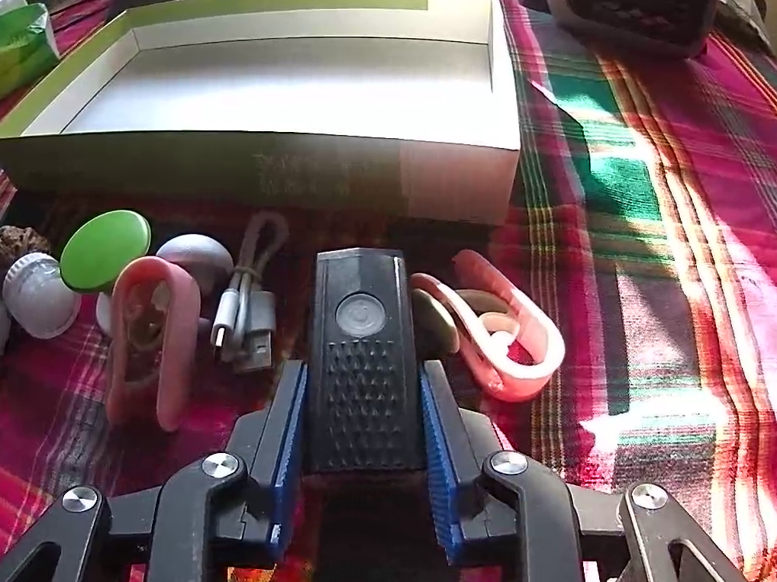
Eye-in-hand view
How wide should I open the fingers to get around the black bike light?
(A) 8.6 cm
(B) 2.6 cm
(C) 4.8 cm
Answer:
B
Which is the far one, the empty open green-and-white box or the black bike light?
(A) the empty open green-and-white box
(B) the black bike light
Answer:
A
